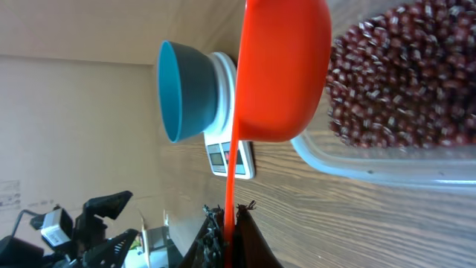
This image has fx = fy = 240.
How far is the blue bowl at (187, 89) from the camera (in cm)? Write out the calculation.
Actual size ≈ 13.8 cm
Edge pixels: (181, 45), (193, 136)
Size in pixels = √((193 − 181)² + (136 − 45)²) = 92 px
Depth = focal length × actual size ÷ size in pixels = 240 × 13.8 ÷ 92 = 36.0 cm
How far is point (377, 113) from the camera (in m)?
0.158
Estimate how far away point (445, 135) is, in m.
0.126
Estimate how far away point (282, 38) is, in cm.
8.9
